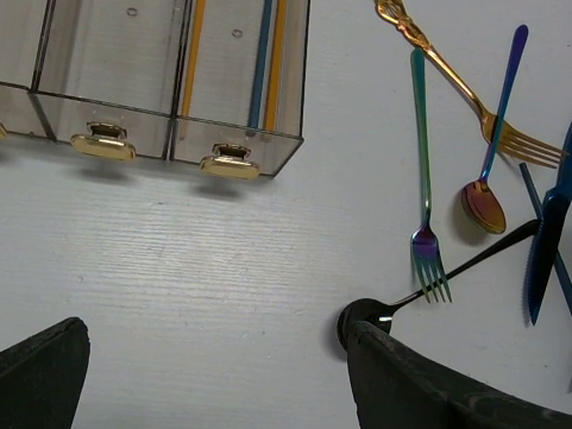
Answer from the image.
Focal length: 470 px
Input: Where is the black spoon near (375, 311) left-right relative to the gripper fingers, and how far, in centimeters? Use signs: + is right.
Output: 10.6
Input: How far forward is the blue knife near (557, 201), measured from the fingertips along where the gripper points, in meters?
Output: 0.211
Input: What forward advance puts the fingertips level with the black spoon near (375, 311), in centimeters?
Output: 11.0
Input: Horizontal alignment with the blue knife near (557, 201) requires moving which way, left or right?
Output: right
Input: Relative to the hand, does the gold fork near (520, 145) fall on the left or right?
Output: right
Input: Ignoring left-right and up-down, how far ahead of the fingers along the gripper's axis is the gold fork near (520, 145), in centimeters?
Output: 24.9
